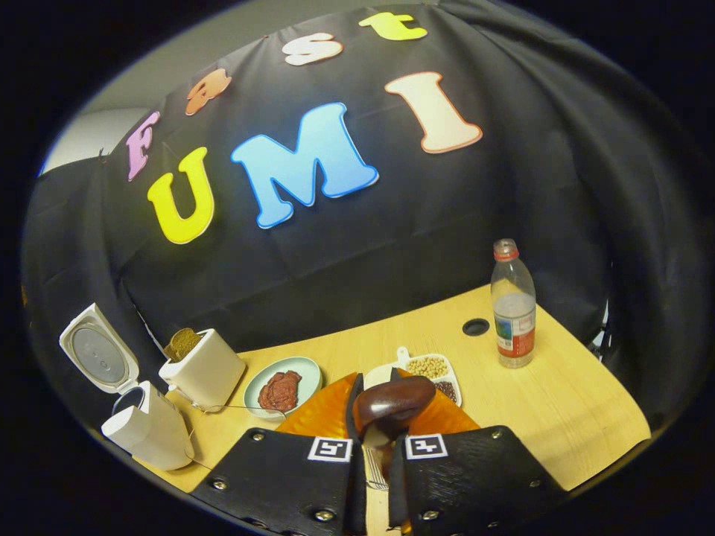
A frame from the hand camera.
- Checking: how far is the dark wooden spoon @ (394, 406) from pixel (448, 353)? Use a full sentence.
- From the dark wooden spoon @ (394, 406) to pixel (448, 353) it is 0.373 metres.
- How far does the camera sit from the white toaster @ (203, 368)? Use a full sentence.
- The white toaster @ (203, 368) appears at a camera distance of 0.447 metres.
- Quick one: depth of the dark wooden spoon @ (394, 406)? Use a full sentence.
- Along the camera's viewing axis, the dark wooden spoon @ (394, 406) is 0.080 metres out.
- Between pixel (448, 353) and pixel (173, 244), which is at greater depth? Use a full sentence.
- Given pixel (448, 353) and pixel (173, 244), the farther one from the lens is pixel (173, 244).
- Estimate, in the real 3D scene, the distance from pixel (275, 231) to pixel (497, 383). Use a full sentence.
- The distance from pixel (275, 231) to pixel (497, 383) is 0.634 metres.
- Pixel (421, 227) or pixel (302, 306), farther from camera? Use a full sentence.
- Seen from the camera, of pixel (421, 227) and pixel (302, 306) the further one is pixel (302, 306).
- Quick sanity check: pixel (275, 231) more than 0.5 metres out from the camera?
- Yes
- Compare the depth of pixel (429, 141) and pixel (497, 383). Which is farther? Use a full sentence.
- Of the two, pixel (429, 141) and pixel (497, 383), the farther is pixel (429, 141).
